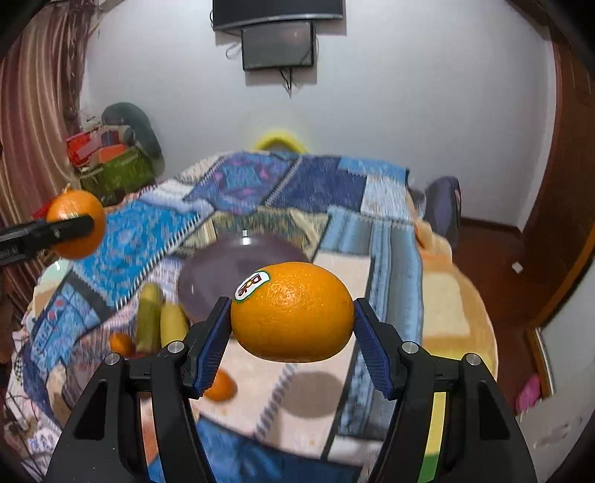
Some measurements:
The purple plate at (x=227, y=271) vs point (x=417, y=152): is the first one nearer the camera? Yes.
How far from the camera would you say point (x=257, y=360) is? Around 23.7 cm.
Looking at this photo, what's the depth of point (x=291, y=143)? Around 128.2 cm.
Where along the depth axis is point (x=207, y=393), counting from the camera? Around 18.5 cm.
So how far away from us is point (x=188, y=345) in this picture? Around 7.6 cm.
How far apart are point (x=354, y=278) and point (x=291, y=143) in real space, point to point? Around 116.7 cm.
